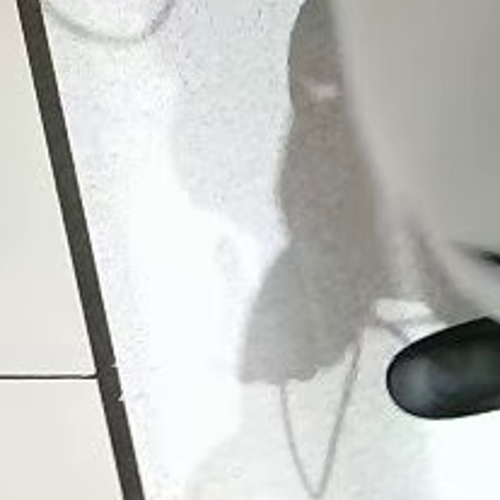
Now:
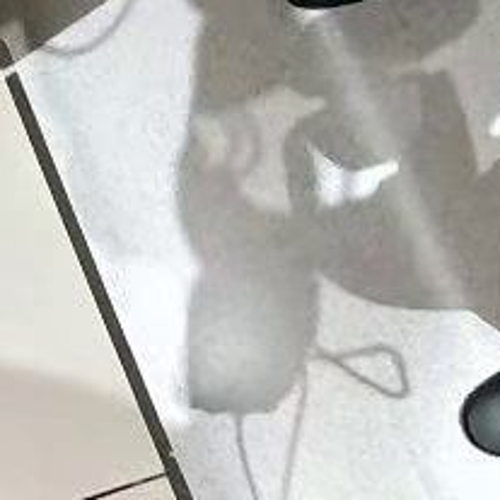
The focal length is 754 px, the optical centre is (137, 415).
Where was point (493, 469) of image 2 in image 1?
[405, 428]
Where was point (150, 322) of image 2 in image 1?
[116, 232]
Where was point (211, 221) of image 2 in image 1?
[191, 141]
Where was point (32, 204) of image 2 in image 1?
[10, 88]
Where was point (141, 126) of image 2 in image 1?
[141, 32]
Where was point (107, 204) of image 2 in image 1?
[95, 106]
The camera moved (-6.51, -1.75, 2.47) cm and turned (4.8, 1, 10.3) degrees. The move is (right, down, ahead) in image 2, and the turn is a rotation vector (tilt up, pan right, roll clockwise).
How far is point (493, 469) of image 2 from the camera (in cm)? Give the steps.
Same point in image 1: (405, 428)
Lens distortion: too large to triangulate
Depth: about 58.0 cm
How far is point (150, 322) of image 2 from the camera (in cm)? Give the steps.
Same point in image 1: (116, 232)
Lens distortion: small
Without the rotation = (116, 232) rotated by (-4.8, -1, -10.3) degrees = (77, 305)
Parallax in x = 77 - 150 = -73 px
Pixels from centre = 77 - 137 = -60 px
Depth = (focal length * move right - pixels from centre * move ahead) / parallax = (754 * (-6.51) - (-60) * 2.47) / (-73) = (-4908.54 - (-148.2)) / (-73) = -4760.34 / (-73) = 65.2 cm
